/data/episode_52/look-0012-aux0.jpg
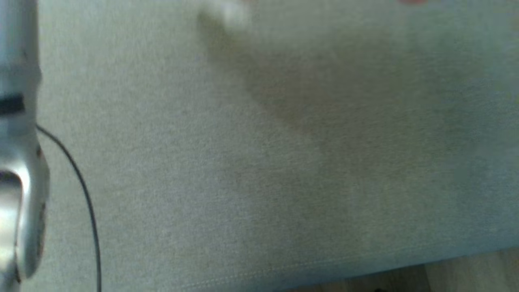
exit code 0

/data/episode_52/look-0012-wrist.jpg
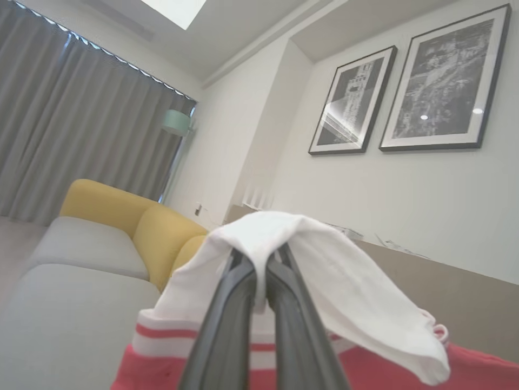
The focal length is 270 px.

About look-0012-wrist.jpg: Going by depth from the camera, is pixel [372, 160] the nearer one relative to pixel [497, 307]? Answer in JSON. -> {"estimate": false}
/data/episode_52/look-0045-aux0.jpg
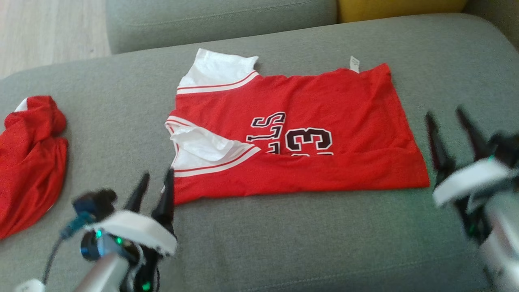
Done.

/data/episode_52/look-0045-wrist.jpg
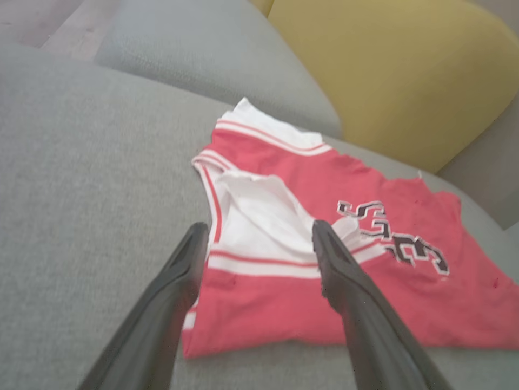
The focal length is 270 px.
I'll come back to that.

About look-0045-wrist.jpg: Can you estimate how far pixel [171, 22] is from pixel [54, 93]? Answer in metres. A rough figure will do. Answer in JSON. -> {"estimate_m": 0.4}
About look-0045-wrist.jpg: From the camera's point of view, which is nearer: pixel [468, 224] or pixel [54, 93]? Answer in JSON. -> {"estimate": "pixel [54, 93]"}
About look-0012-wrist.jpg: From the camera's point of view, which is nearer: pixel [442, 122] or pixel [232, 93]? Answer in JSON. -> {"estimate": "pixel [442, 122]"}
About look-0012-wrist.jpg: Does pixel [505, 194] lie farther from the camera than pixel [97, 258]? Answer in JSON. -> {"estimate": false}
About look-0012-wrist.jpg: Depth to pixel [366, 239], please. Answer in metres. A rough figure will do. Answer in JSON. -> {"estimate_m": 1.2}
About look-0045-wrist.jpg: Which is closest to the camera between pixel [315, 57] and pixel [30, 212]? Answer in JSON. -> {"estimate": "pixel [30, 212]"}
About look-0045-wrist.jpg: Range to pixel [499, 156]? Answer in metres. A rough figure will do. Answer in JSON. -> {"estimate_m": 0.7}
